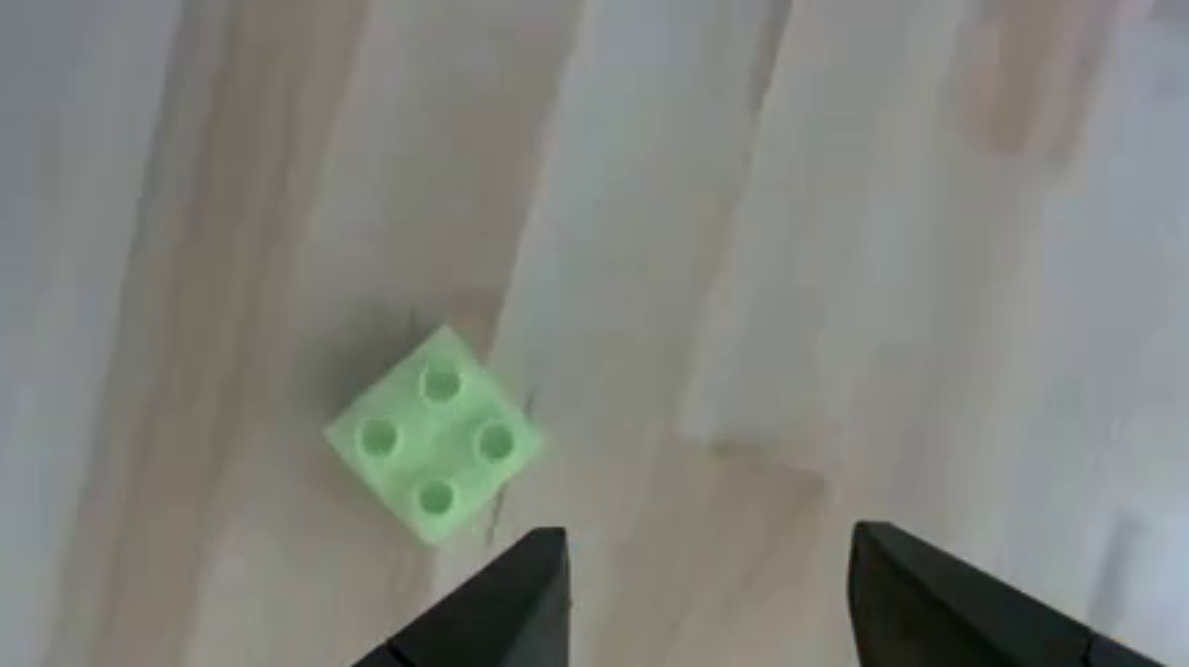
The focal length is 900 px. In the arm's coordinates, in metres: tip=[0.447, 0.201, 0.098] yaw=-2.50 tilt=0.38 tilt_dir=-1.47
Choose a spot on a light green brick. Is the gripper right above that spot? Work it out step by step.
Light green brick: pixel (435, 429)
Going straight down, the gripper lands at: (600, 488)
Gap right in the image ≈ -0.036 m
Gap up in the image ≈ 0.015 m
Image right, in the arm's axes = (cos(yaw), sin(yaw)) = (cos(-2.50), sin(-2.50)) = (-0.801, -0.598)
Image up, in the arm's axes = (-sin(yaw), cos(yaw)) = (0.598, -0.801)
Move = gap right * image right + gap up * image up = -0.036 * (-0.801, -0.598) + 0.015 * (0.598, -0.801) = (0.038, 0.010) m
New position = tip + move = (0.447, 0.201) + (0.038, 0.010) = (0.485, 0.211) m
Distance to move = sqrt(0.038^2 + 0.010^2) = 0.039 m
Lined up (within 0.02 m)? 0.039 >= 0.02, so no
